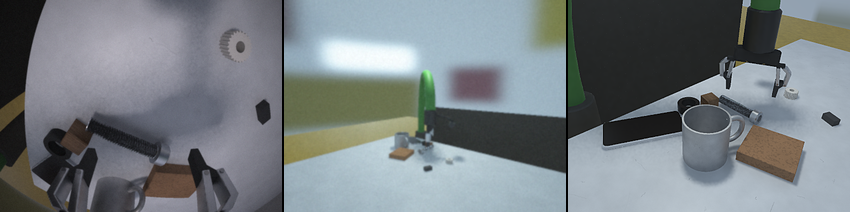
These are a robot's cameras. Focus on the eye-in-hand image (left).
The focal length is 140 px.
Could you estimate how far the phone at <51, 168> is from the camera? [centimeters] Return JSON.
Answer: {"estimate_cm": 22.8}
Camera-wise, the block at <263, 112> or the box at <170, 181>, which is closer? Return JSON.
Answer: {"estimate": "block"}
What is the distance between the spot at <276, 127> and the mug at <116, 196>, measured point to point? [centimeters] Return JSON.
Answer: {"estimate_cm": 32.1}
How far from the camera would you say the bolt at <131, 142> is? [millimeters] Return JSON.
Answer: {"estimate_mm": 166}
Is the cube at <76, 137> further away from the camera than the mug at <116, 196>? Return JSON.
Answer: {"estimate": false}
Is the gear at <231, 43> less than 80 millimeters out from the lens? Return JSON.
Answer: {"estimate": false}
